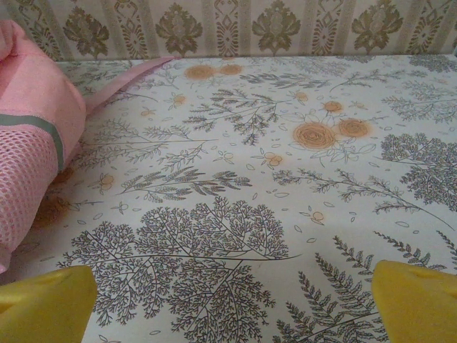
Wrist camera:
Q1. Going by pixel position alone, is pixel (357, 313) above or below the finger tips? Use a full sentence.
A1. Pixel (357, 313) appears below the finger tips in the image.

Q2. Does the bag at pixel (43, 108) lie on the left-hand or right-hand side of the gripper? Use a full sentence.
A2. With respect to the fingers, the bag is located on the left.

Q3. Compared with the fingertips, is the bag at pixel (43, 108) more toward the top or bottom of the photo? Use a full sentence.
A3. The bag at pixel (43, 108) is closer to the top edge than the fingertips.

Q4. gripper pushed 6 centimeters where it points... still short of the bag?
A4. Yes.

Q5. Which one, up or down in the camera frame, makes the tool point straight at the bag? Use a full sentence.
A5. The gripper, to aim squarely at the bag, must move in the image up.

